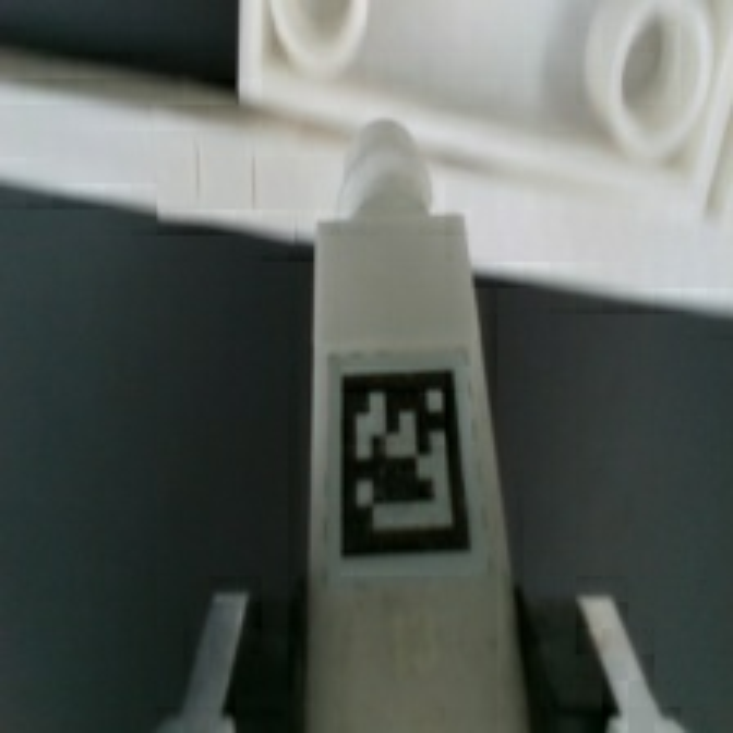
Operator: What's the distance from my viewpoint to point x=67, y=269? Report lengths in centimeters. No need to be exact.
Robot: 23
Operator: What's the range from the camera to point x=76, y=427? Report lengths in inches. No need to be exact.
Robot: 10
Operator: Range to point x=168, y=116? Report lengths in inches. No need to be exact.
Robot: 7
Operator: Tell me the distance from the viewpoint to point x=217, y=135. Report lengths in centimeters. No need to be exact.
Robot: 18
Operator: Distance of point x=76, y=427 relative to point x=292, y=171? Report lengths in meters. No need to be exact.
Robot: 0.15
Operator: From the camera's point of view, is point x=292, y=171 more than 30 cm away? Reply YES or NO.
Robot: NO
